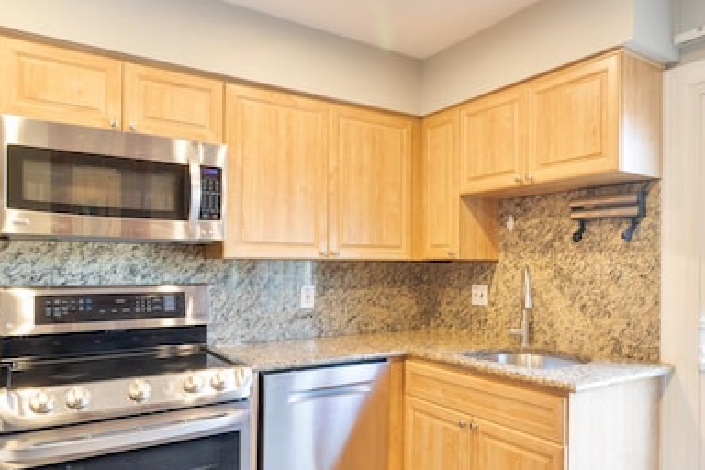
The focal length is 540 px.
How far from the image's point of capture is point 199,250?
2736 millimetres

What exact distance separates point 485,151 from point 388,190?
60 centimetres

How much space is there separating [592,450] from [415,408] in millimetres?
881

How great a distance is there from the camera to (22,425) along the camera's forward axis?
1795 millimetres

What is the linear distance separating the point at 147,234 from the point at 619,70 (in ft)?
6.44

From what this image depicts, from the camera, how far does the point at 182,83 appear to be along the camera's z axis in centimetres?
250

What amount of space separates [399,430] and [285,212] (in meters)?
1.18

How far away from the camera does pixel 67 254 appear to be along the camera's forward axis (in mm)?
2505

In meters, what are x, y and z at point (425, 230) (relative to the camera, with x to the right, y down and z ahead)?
(0.42, -0.02, 3.04)

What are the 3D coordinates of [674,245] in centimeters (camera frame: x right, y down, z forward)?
(131, 4, 204)

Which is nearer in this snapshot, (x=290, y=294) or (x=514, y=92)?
(x=514, y=92)

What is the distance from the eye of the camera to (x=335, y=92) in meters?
2.81

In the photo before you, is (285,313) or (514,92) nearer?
(514,92)

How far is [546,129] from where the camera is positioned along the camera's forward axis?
7.49 feet

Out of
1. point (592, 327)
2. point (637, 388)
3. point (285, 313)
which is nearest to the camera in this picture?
point (637, 388)

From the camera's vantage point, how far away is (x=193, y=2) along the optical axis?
8.23 ft

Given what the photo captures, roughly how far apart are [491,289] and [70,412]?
2.04 m

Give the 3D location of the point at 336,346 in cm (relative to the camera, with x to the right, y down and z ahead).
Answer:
(-6, 55, 269)

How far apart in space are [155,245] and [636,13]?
7.44ft

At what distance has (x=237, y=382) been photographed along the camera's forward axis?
2125 millimetres

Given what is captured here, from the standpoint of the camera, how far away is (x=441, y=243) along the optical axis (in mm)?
2907

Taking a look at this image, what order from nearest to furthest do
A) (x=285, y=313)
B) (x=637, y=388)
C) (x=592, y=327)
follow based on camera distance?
(x=637, y=388), (x=592, y=327), (x=285, y=313)
